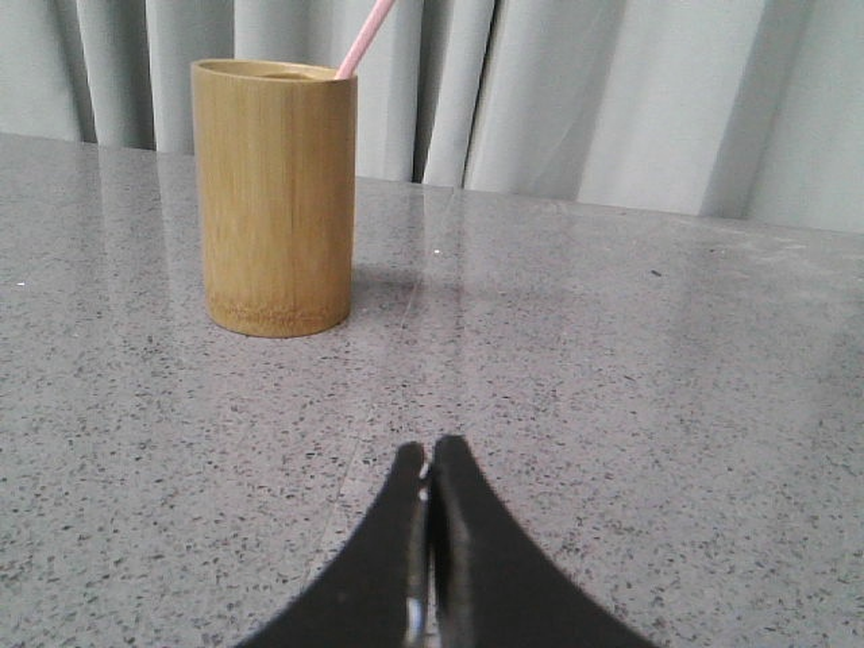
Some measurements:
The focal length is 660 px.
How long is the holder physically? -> around 14.6 cm
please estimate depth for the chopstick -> 31.1 cm.
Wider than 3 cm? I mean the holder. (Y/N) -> Y
